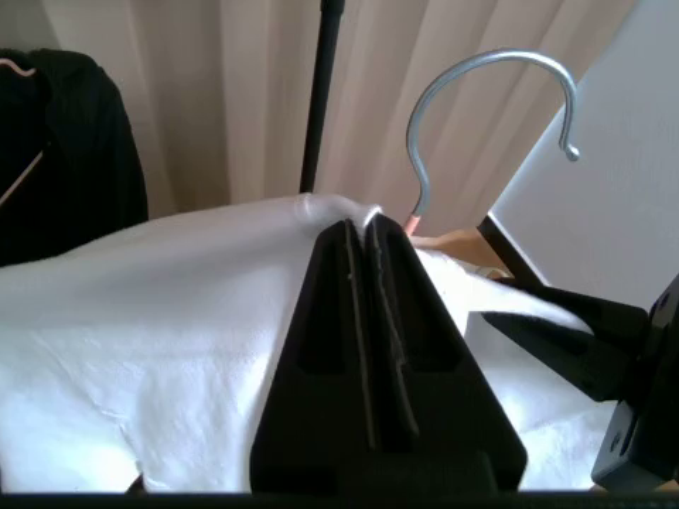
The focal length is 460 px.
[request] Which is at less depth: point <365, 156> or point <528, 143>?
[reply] point <365, 156>
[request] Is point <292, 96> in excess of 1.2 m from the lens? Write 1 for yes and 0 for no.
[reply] 0
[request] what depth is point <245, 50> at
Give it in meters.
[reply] about 0.811 m
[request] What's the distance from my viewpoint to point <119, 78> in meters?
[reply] about 0.760 m
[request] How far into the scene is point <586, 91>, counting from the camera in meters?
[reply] about 1.239 m
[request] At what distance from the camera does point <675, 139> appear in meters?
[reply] about 1.081 m
